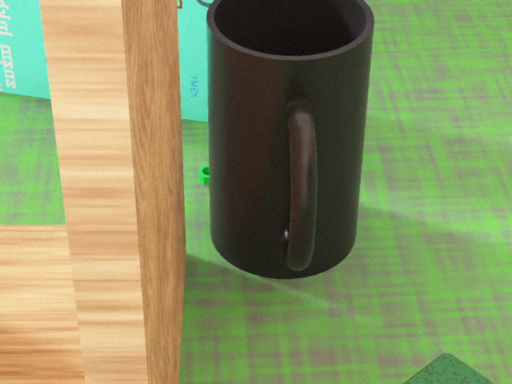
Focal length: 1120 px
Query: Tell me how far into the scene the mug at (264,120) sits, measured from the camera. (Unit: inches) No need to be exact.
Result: approx. 17 inches
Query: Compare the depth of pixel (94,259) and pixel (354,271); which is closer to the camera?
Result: pixel (94,259)
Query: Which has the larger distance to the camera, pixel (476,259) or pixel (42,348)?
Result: pixel (476,259)
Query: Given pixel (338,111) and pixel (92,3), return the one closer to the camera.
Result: pixel (92,3)
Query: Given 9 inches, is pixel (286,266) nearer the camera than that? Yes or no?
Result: no
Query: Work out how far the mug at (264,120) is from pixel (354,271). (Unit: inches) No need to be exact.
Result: approx. 4 inches
